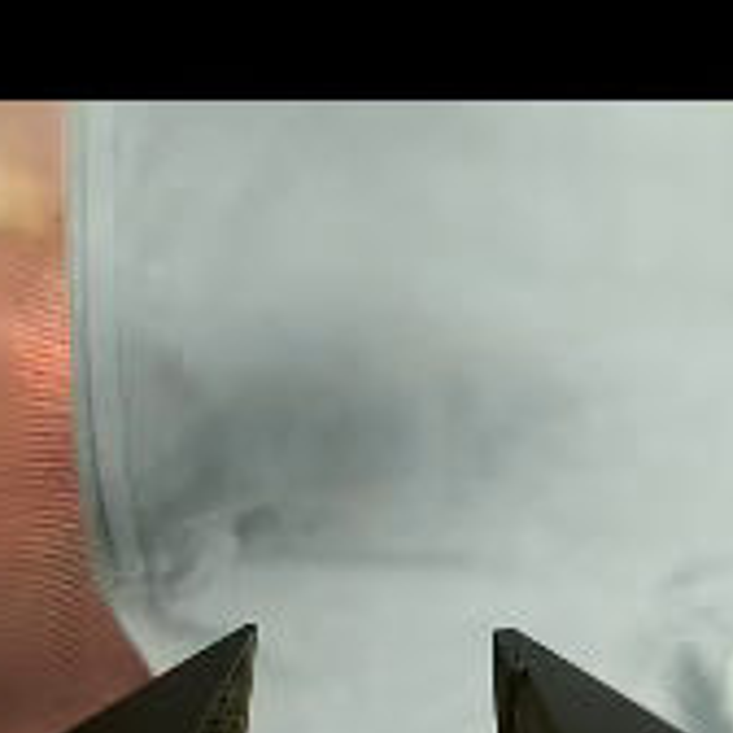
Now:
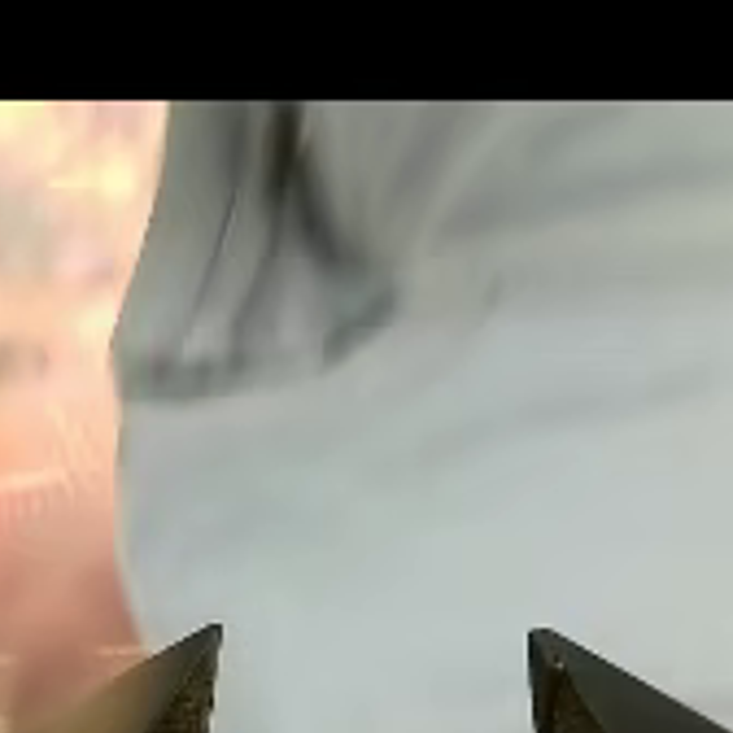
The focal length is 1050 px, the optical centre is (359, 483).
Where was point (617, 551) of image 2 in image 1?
[705, 432]
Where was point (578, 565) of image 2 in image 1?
[660, 440]
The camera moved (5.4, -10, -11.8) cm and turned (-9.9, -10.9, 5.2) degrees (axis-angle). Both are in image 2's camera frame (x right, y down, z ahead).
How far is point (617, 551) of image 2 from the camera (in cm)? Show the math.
Same point in image 1: (705, 432)
Lens distortion: small
Corrected for the turn = (705, 432) rotated by (9.9, 10.9, -5.2) degrees = (942, 188)
Shift in y = 188 - 551 = -363 px
Pixels from centre = 188 - 483 = -295 px
Depth = (focal length · move down - pixels from centre · move ahead) / shift = (1050 · (-10) - (-295) · (-11.8)) / (-363) = (-10500 - 3481) / (-363) = -13981 / (-363) = 38.5 cm
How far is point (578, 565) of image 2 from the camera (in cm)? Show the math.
Same point in image 1: (660, 440)
Lens distortion: small
Corrected for the turn = (660, 440) rotated by (9.9, 10.9, -5.2) degrees = (889, 204)
Shift in y = 204 - 565 = -361 px
Pixels from centre = 204 - 483 = -279 px
Depth = (focal length · move down - pixels from centre · move ahead) / shift = (1050 · (-10) - (-279) · (-11.8)) / (-361) = (-10500 - 3292.2) / (-361) = -13792.2 / (-361) = 38.2 cm
